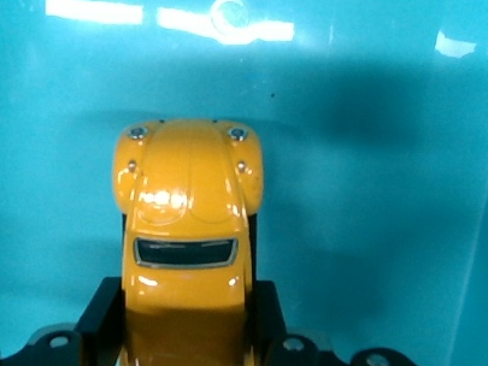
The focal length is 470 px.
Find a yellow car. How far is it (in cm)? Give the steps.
Pixel: (187, 176)
Opposite edges: (122, 273), (252, 273)
Apparent size = 252 - 122 = 130 px
Real size ≈ 3.8 cm
Depth = focal length × real size / apparent size = 470 × 3.8 / 130 = 13.7 cm
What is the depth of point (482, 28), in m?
0.174
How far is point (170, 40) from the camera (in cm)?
18.7
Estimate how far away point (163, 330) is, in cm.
13.3
